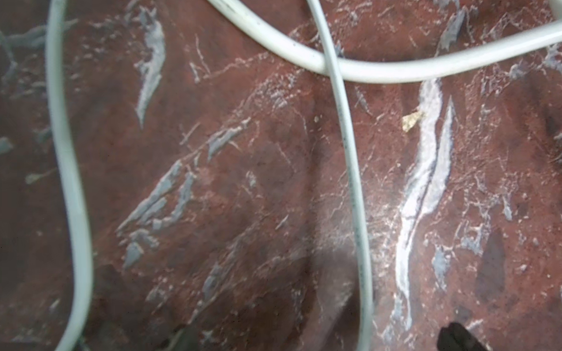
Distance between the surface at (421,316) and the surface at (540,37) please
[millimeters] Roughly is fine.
roughly 108 mm
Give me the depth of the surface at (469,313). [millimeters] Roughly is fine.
roughly 127 mm
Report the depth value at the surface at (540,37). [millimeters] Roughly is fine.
roughly 100 mm
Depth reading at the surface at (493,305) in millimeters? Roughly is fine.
roughly 129 mm
